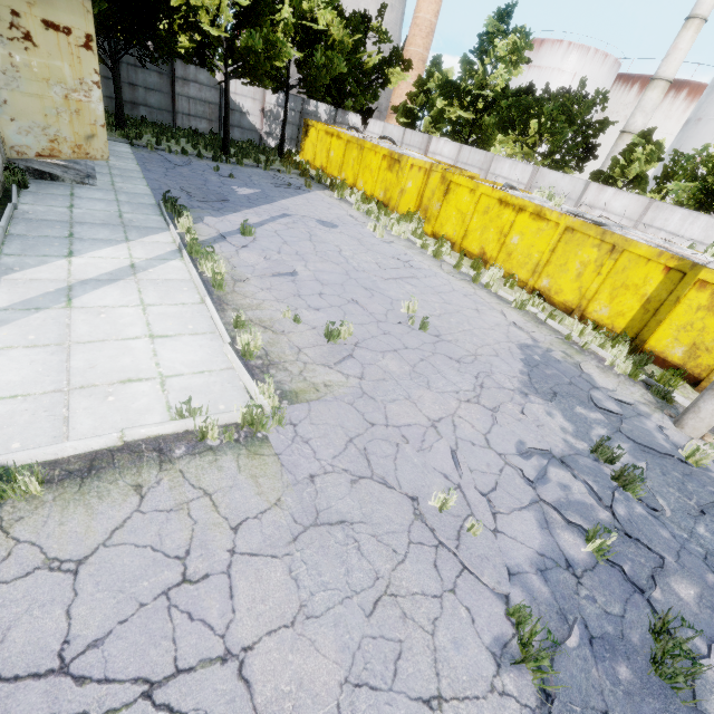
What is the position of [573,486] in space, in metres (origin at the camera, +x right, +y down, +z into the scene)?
(3.07, 1.84, 5.05)

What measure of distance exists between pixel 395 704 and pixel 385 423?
3013 mm

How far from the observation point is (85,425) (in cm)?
397

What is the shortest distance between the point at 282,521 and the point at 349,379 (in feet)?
8.69

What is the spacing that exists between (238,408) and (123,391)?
1416 millimetres

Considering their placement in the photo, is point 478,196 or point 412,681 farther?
point 478,196

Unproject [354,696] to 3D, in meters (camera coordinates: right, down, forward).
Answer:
(-0.02, 2.54, 2.67)

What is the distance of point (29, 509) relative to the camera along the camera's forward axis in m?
3.16

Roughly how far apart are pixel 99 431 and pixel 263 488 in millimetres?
1937

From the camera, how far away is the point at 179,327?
5879 millimetres

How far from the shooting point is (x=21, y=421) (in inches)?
151

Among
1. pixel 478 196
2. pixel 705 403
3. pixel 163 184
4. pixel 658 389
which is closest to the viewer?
pixel 705 403

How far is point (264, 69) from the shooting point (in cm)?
1758

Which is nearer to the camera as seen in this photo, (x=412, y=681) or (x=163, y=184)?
(x=412, y=681)

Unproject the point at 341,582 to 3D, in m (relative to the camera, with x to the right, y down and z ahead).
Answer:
(-0.14, 2.09, 3.29)

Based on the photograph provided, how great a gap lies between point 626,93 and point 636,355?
91320mm

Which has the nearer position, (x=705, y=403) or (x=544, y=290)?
(x=705, y=403)

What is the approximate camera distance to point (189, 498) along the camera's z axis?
3.59 meters

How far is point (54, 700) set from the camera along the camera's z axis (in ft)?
7.54

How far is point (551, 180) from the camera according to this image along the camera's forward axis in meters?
18.2

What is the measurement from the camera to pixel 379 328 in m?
7.59

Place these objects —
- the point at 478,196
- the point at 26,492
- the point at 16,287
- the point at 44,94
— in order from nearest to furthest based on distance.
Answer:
the point at 26,492 < the point at 16,287 < the point at 44,94 < the point at 478,196

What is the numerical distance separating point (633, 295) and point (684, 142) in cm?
4210
